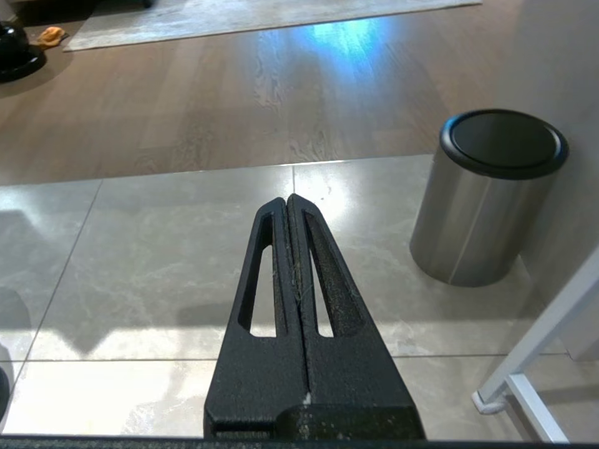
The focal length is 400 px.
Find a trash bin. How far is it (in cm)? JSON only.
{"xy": [501, 153], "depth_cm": 68.0}
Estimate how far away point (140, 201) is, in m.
1.12
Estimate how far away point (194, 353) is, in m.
0.81
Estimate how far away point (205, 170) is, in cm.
117.5
